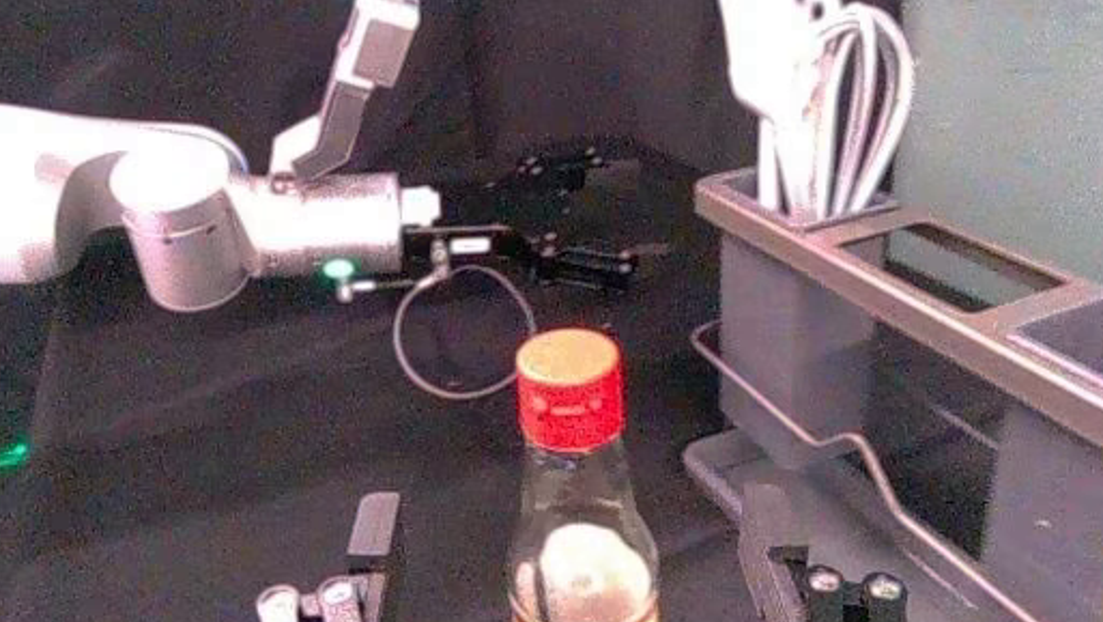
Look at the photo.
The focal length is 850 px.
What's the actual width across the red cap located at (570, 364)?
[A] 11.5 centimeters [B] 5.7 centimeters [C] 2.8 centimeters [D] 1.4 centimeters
C
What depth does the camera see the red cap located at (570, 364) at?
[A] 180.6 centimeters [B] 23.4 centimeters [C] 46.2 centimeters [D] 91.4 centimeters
B
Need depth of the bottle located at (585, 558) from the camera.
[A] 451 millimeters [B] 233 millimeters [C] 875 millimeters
B
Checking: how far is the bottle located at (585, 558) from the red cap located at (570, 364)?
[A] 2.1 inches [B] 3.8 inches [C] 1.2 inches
A
